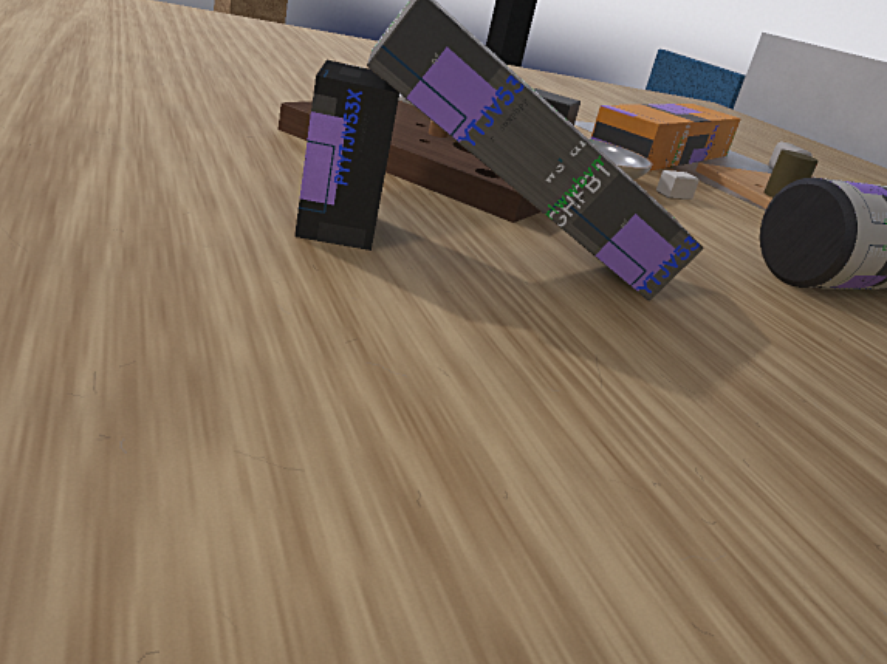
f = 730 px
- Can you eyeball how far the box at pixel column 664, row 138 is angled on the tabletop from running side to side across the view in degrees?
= 51
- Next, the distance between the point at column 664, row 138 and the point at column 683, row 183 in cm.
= 9
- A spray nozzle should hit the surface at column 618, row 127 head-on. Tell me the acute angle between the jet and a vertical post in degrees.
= 90
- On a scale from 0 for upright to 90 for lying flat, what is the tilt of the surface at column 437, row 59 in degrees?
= 0
